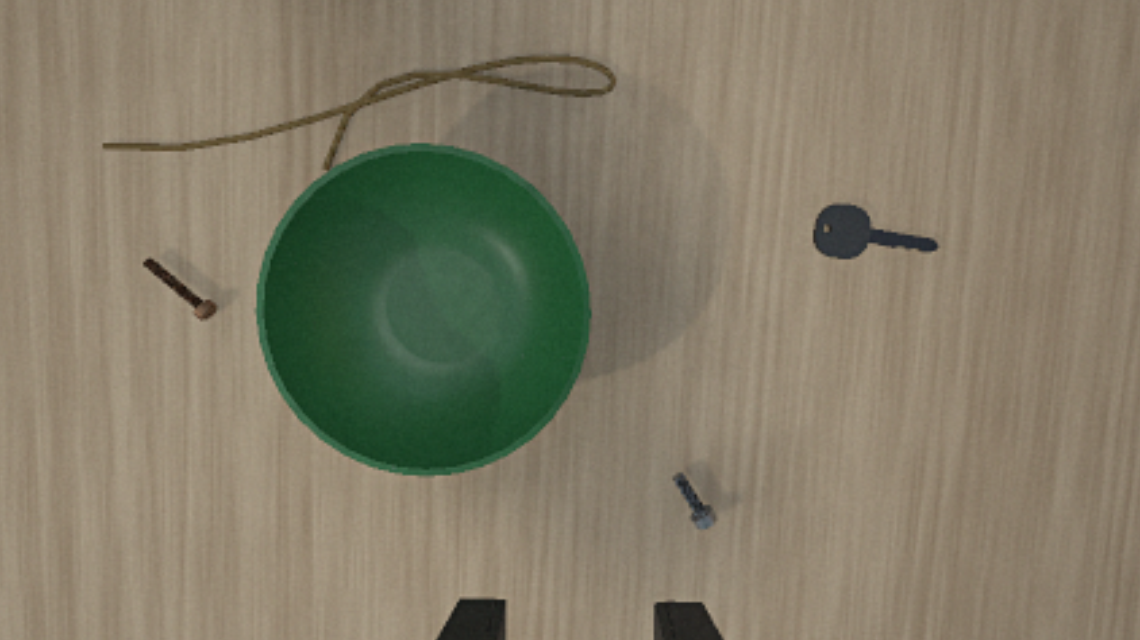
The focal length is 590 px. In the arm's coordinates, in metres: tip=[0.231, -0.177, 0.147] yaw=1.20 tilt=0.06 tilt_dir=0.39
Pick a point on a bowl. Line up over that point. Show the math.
Bowl: at (422, 309)
Spot straight below the gripper: (568, 434)
Offset right in the image ~ -0.068 m
Offset up in the image ~ 0.061 m
Image right, in the arm's axes = (cos(yaw), sin(yaw)) = (cos(1.20), sin(1.20)) = (0.362, 0.932)
Image up, in the arm's axes = (-sin(yaw), cos(yaw)) = (-0.932, 0.362)
Move = offset right * image right + offset up * image up = -0.068 * (0.362, 0.932) + 0.061 * (-0.932, 0.362) = (-0.081, -0.041) m
Goal = tip + move = (0.231, -0.177) + (-0.081, -0.041) = (0.150, -0.218) m
Length of the move = sqrt((-0.081)**2 + (-0.041)**2) = 0.091 m
Lined up before the move (within 0.02 m)? 0.091 >= 0.02, so no
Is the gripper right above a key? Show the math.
Key: at (857, 233)
Spot straight below the gripper: (568, 434)
Offset right in the image ~ 0.134 m
Offset up in the image ~ 0.095 m
Image right, in the arm's axes = (cos(yaw), sin(yaw)) = (cos(1.20), sin(1.20)) = (0.362, 0.932)
Image up, in the arm's axes = (-sin(yaw), cos(yaw)) = (-0.932, 0.362)
Move = offset right * image right + offset up * image up = 0.134 * (0.362, 0.932) + 0.095 * (-0.932, 0.362) = (-0.040, 0.159) m
Goal = tip + move = (0.231, -0.177) + (-0.040, 0.159) = (0.191, -0.018) m
Length of the move = sqrt((-0.040)**2 + 0.159**2) = 0.164 m
Lined up (within 0.02 m)? 0.164 >= 0.02, so no
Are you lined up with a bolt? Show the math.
Bolt: at (701, 511)
Spot straight below the gripper: (568, 434)
Offset right in the image ~ 0.062 m
Offset up in the image ~ -0.035 m
Image right, in the arm's axes = (cos(yaw), sin(yaw)) = (cos(1.20), sin(1.20)) = (0.362, 0.932)
Image up, in the arm's axes = (-sin(yaw), cos(yaw)) = (-0.932, 0.362)
Move = offset right * image right + offset up * image up = 0.062 * (0.362, 0.932) + (-0.035) * (-0.932, 0.362) = (0.055, 0.045) m
Goal = tip + move = (0.231, -0.177) + (0.055, 0.045) = (0.286, -0.132) m
Length of the move = sqrt(0.055**2 + 0.045**2) = 0.071 m
Lined up (within 0.02 m)? 0.071 >= 0.02, so no
